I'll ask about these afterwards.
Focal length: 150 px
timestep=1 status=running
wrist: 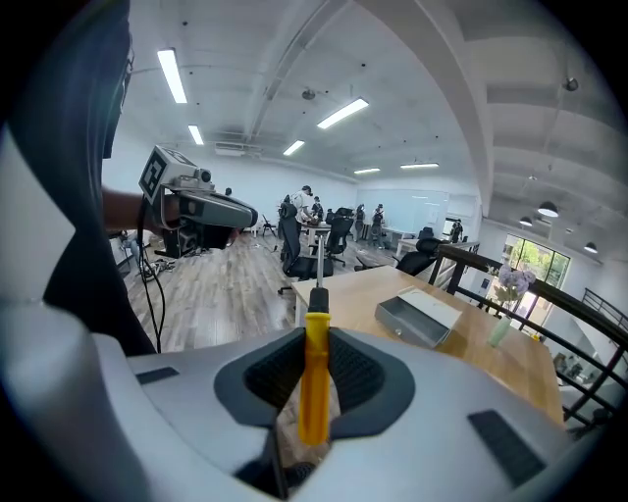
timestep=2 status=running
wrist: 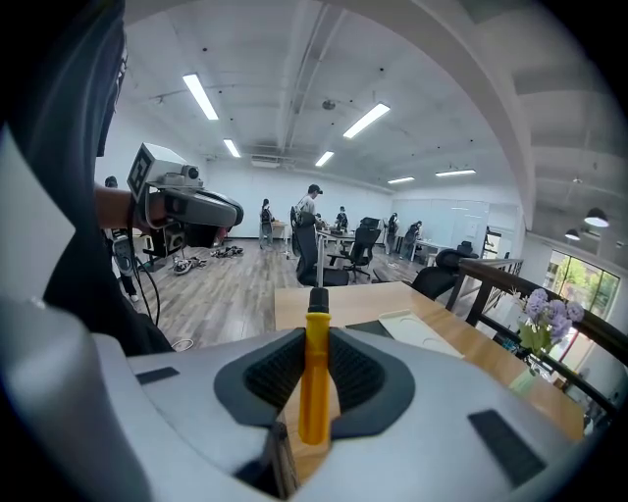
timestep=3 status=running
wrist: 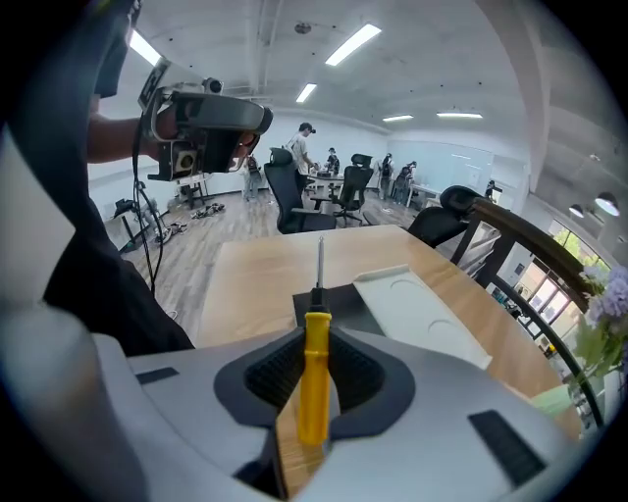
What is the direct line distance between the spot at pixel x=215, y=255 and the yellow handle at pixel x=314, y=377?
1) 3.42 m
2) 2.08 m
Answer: 2)
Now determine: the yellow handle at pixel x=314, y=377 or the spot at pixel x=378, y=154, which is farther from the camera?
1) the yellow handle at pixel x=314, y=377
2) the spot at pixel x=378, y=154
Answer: 2)
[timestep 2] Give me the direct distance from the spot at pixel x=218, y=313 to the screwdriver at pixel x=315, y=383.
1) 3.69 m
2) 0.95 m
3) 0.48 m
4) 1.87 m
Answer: 4)
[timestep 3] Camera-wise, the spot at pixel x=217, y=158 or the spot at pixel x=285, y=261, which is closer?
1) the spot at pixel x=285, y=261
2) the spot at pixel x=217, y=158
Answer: 2)
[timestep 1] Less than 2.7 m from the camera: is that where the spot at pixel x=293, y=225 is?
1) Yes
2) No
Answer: 1)
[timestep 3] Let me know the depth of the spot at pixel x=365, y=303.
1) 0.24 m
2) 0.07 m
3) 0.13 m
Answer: 1)
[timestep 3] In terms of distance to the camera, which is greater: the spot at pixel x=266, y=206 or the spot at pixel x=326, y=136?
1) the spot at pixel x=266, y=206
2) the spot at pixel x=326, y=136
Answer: 2)
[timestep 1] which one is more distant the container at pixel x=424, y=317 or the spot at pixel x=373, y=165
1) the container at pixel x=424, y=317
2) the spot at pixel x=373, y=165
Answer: 2)
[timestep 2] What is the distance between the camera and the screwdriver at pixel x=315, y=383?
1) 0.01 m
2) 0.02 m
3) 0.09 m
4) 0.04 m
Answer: 3)
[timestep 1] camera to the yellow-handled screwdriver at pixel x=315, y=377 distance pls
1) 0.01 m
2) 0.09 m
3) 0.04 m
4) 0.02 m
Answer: 2)
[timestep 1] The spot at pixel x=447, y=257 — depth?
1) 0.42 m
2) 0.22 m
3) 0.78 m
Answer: 3)
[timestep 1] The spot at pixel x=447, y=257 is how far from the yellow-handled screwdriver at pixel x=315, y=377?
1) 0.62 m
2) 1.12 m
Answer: 2)
